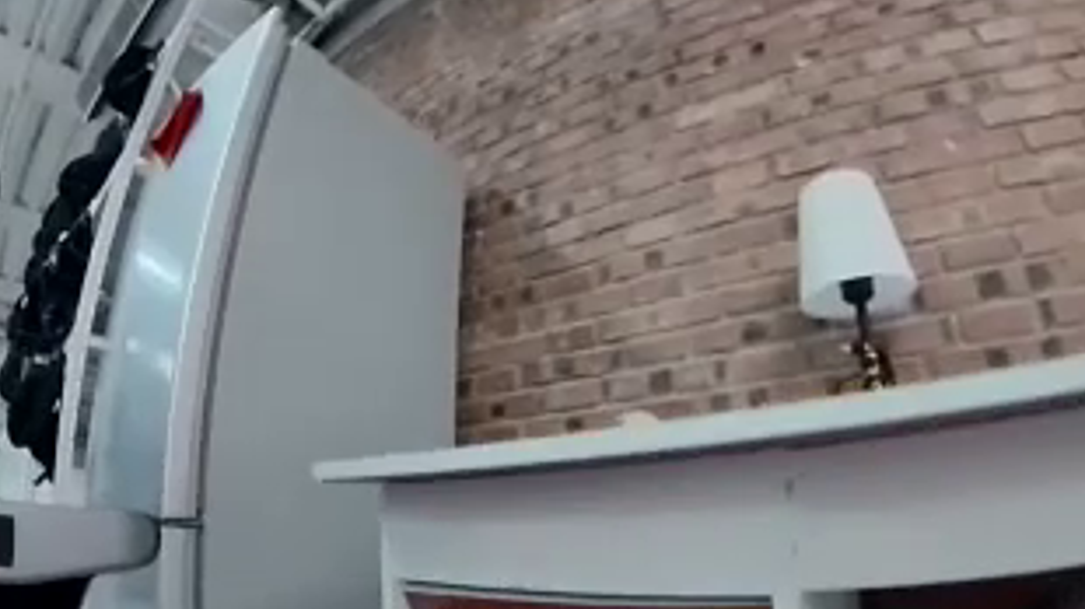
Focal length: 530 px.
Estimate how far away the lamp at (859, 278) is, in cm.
68.1
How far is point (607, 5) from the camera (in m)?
1.210
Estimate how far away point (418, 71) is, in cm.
154.6
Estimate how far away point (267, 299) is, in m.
0.702
